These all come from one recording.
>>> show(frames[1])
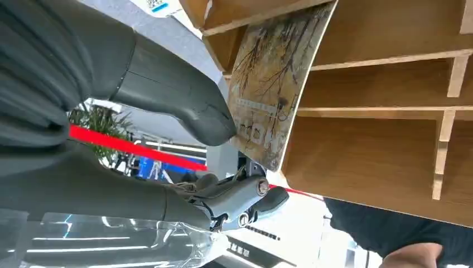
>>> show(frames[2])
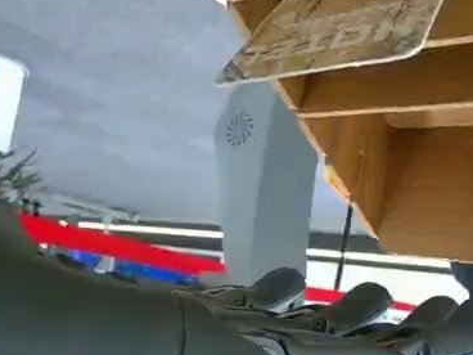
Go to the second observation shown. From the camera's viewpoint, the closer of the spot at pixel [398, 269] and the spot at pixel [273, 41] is the spot at pixel [273, 41].
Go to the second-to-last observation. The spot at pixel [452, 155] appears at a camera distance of 0.15m.
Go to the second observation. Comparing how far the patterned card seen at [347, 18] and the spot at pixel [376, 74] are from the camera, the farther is the spot at pixel [376, 74].
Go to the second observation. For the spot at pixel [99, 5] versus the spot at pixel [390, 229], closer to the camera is the spot at pixel [390, 229].
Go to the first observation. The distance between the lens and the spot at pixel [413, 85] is 0.10m.
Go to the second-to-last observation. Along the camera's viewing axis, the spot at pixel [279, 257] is 4.93m out.
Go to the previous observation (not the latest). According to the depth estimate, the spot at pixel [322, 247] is 5.15m from the camera.
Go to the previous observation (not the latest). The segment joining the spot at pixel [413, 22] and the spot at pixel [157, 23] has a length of 1.76m.
